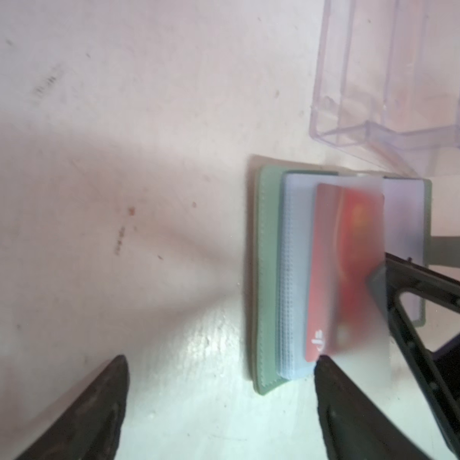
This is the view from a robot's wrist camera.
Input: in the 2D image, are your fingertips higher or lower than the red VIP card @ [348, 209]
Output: The fingertips are lower in the 2D image.
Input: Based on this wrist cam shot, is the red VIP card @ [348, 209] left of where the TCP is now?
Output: no
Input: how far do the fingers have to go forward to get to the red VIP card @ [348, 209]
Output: 6.4 cm in the pointing direction.
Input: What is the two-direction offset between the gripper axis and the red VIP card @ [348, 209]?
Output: The gripper should go 6.9 cm right and 3.3 cm up.
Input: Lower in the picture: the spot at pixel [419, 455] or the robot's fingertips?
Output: The spot at pixel [419, 455] is lower in the picture.
